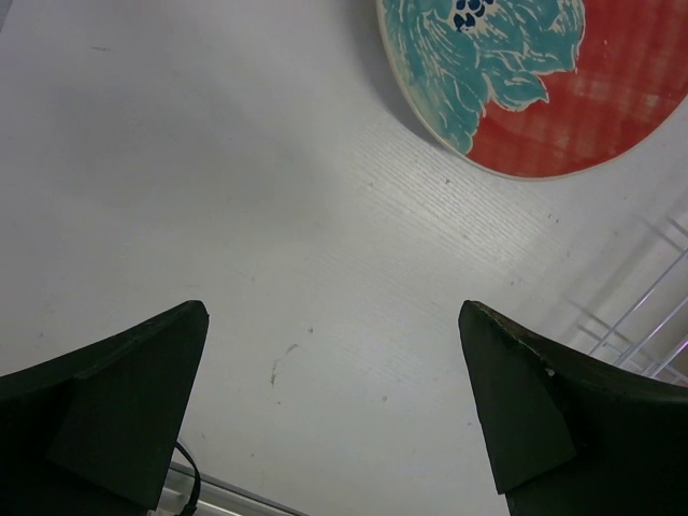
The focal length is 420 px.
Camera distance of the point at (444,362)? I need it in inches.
13.8 inches
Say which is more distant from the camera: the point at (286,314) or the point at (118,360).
the point at (286,314)
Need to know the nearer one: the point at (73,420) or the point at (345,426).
the point at (73,420)
